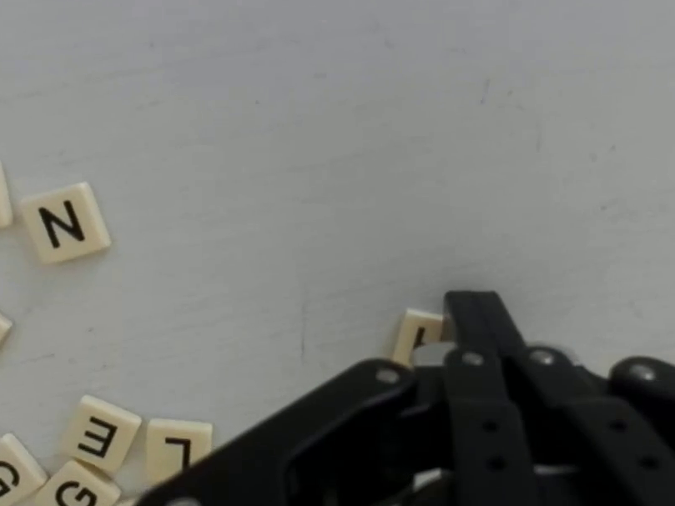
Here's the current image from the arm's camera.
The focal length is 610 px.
[request] I need the actual distance from the spot at pixel 290,121 to the spot at pixel 12,461, not the on-screen one.
Options: 23.8 cm | 13.0 cm | 43.3 cm
[reply] 13.0 cm
[request] The spot at pixel 471,329 from the spot at pixel 103,390, distance?
Options: 11.1 cm | 5.7 cm | 21.8 cm | 2.9 cm
[reply] 11.1 cm
[request] How much distance separates the camera from the spot at pixel 290,121?
Options: 16.7 cm | 11.5 cm
[reply] 16.7 cm
[request] How far is the spot at pixel 626,372 from the spot at pixel 50,343?
Options: 2.1 cm | 7.9 cm | 15.4 cm | 4.1 cm
[reply] 15.4 cm
